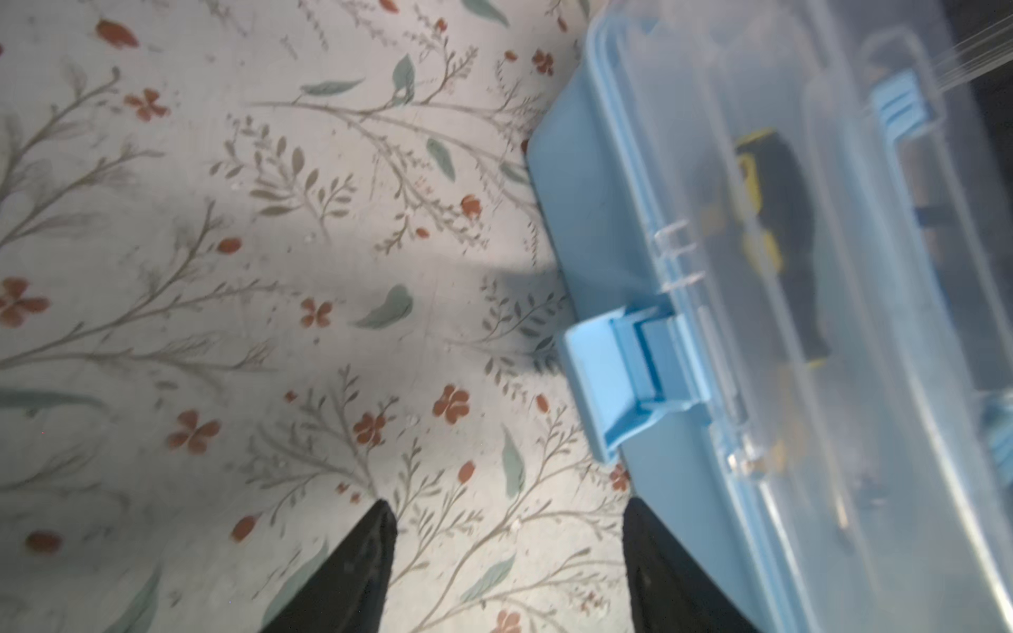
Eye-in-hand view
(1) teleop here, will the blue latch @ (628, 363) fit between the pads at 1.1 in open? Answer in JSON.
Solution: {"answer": false}
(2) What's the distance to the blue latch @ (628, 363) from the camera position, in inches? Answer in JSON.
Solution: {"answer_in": 6}
